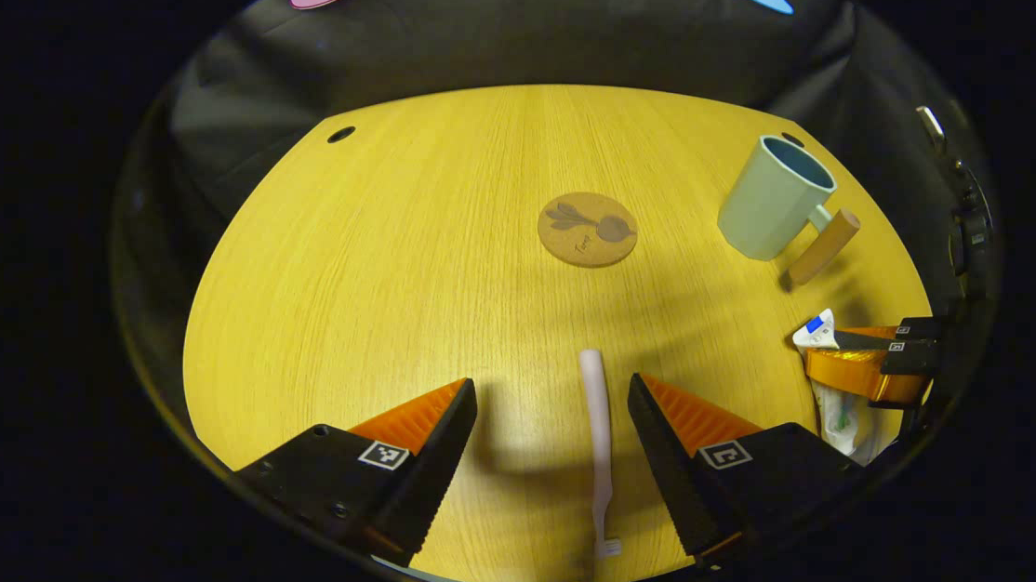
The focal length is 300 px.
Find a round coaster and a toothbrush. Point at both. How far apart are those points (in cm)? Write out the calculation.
Round coaster: pixel (589, 229), depth ≈ 23.1 cm
Toothbrush: pixel (598, 441), depth ≈ 13.7 cm
Difference in the image plane ≈ 14.3 cm
Depth difference = 23.1 - 13.7 = 9.4 cm
Total distance = √(difference in the image plane² + depth difference²) = √(14.3² + 9.4²) = 17.1 cm
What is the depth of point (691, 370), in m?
0.17
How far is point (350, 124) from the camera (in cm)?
38.0
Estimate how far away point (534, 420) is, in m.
0.15
